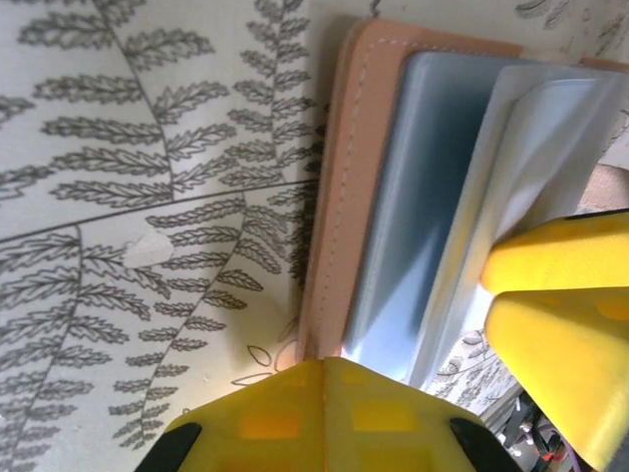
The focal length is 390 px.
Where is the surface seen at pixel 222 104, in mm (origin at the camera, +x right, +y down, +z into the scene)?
(-14, -20, 58)

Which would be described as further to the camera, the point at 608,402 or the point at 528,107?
the point at 528,107

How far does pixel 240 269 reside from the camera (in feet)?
0.240

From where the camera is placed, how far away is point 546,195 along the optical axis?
5.62 inches

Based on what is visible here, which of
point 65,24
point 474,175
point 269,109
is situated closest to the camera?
point 65,24

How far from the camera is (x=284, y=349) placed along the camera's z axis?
9.2 centimetres

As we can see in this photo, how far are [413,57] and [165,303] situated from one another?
0.204 ft

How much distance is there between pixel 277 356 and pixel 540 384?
0.216ft

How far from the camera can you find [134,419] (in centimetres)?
7.2

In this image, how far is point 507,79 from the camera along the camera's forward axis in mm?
89

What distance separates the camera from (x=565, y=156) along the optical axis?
5.38 inches

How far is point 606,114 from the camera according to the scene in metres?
0.145

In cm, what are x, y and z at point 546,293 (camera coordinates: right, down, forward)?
(6.1, 1.5, 10.0)

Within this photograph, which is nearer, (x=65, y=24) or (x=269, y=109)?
(x=65, y=24)

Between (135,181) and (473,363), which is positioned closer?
(135,181)

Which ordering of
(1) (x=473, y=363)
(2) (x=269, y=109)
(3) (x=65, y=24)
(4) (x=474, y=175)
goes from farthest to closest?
(1) (x=473, y=363) → (4) (x=474, y=175) → (2) (x=269, y=109) → (3) (x=65, y=24)

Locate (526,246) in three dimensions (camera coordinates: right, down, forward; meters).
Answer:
(0.071, 0.004, 0.129)

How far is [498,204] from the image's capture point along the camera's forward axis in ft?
0.382

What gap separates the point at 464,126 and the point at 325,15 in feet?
0.144

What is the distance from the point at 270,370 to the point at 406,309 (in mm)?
42

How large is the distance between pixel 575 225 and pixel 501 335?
0.058 meters

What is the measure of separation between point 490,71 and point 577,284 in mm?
82

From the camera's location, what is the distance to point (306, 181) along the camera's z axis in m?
0.074
